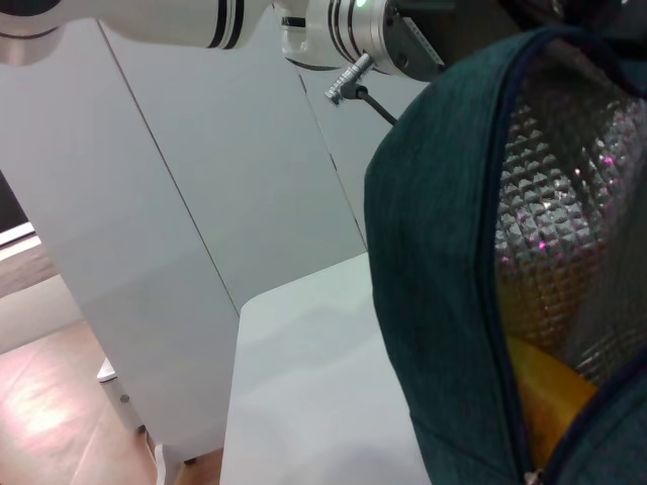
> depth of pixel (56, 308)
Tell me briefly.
Estimated at 146.1 inches.
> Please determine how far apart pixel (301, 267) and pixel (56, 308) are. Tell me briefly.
Estimated: 106.2 inches.
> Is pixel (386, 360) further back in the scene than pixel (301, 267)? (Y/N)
N
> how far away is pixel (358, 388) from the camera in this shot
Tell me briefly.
Looks like 17.4 inches.
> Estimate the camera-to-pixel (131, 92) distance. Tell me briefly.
It's roughly 56.0 inches from the lens.
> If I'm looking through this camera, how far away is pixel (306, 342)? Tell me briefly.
Depth: 21.4 inches.
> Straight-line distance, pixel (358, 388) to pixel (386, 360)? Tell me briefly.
Roughly 1.5 inches in a straight line.
